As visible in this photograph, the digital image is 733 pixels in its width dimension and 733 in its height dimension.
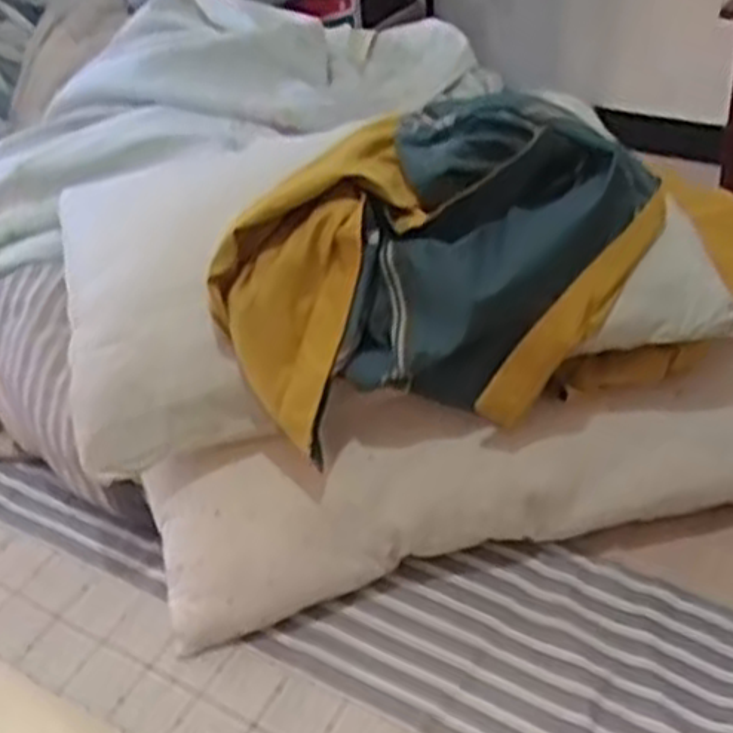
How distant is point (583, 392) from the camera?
0.916 m

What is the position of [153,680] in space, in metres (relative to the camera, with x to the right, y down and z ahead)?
(-0.189, 0.279, 0.895)

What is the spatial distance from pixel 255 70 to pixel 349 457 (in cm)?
53.1

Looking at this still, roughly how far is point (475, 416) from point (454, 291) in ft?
0.390

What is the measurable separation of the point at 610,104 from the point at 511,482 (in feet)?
4.564

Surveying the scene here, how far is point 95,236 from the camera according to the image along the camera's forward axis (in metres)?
1.028

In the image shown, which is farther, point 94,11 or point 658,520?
point 94,11

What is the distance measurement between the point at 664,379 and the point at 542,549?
19.3 cm

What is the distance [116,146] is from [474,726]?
763 millimetres

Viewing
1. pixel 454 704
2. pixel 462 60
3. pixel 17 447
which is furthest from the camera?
pixel 462 60

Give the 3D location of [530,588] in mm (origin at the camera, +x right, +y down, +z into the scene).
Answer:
(151, 204, 933)

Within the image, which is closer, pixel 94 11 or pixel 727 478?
pixel 727 478

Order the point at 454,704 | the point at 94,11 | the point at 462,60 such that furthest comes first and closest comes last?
the point at 94,11, the point at 462,60, the point at 454,704

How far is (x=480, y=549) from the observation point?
3.139ft

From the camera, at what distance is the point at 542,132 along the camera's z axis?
0.890 meters

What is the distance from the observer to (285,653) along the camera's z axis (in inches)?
35.27

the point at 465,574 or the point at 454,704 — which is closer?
the point at 454,704

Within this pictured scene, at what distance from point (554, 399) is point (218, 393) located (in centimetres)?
30.0

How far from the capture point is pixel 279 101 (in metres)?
1.185

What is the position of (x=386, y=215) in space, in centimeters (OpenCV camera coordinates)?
(1.7, -12.9, 89.2)

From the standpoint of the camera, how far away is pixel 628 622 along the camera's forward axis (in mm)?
892

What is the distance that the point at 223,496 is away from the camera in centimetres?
91.7

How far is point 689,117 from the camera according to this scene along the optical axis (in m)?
2.151
